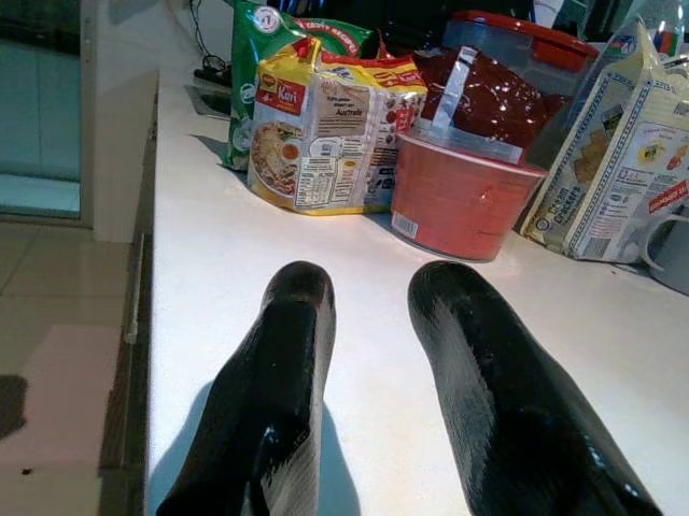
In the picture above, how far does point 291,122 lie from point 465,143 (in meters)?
0.19

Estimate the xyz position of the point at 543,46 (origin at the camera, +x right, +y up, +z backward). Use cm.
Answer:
(22.3, 22.8, -48.6)

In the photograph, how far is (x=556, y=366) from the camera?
0.225ft

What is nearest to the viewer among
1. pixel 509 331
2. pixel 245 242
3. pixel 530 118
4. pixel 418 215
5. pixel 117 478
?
pixel 509 331

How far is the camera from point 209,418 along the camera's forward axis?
65 millimetres

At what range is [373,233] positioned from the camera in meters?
0.38

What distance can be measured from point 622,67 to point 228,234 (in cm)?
40.0

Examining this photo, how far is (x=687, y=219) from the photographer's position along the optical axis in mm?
426

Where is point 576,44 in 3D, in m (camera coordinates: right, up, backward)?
(0.264, 0.234, -0.493)

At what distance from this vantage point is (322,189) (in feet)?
1.26

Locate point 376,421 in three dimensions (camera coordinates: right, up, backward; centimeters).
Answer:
(1.2, -6.6, -16.7)

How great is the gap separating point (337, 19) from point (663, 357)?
466 millimetres

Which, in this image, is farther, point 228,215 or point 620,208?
point 620,208

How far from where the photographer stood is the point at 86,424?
38.02 inches

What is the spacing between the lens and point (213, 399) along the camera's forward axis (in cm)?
6.8

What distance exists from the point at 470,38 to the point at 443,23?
5.4 cm

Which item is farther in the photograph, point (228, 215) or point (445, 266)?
point (228, 215)

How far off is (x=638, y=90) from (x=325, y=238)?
1.055ft

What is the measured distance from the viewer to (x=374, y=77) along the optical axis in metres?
0.40

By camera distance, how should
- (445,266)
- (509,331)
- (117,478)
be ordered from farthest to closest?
(117,478) > (445,266) > (509,331)

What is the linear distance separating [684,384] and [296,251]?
0.25 metres

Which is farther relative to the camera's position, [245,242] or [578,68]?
[578,68]

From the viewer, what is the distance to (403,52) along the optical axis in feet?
1.62
